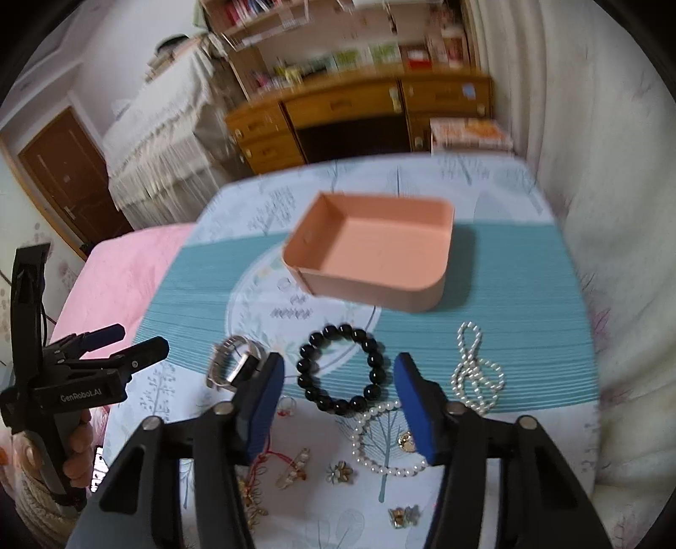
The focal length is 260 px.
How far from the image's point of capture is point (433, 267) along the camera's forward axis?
278 millimetres

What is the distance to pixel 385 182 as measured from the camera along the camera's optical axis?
15.44 inches

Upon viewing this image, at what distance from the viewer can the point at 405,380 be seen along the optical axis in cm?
10.2

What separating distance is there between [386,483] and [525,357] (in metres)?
0.17

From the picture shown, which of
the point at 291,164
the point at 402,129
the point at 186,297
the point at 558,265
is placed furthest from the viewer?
the point at 291,164

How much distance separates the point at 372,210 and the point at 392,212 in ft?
0.09

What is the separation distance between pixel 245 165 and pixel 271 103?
1.566ft

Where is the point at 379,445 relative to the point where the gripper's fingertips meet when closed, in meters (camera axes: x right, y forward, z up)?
(0.034, 0.065, -0.099)

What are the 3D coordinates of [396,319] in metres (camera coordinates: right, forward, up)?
(0.058, 0.258, -0.030)

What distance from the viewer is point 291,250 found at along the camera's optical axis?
0.30 meters

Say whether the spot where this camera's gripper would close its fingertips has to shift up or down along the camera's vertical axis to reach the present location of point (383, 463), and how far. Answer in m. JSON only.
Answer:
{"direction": "down", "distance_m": 0.113}

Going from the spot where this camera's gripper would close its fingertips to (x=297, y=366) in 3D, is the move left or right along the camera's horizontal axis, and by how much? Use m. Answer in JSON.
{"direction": "left", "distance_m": 0.042}

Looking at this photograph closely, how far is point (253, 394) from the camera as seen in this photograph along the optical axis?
8.7 cm

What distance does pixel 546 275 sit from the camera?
0.23m

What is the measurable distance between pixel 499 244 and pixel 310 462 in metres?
0.32

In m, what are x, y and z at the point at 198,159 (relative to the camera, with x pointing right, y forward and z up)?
(-0.756, 1.106, 0.705)

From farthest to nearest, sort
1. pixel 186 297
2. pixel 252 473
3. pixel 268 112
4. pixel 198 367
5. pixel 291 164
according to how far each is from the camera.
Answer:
pixel 291 164 → pixel 268 112 → pixel 186 297 → pixel 198 367 → pixel 252 473

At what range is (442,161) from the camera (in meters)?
0.39

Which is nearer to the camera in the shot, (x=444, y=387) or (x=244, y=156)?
(x=444, y=387)

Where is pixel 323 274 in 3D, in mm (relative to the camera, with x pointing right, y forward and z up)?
(-16, 259, 16)

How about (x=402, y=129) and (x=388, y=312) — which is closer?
(x=388, y=312)

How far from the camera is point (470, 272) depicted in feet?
0.86

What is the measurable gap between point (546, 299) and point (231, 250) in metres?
0.46

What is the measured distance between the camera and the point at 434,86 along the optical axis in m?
0.67

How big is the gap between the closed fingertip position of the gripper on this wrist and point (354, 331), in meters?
0.12

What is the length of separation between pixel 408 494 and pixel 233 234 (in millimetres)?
460

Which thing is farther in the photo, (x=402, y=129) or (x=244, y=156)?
(x=244, y=156)
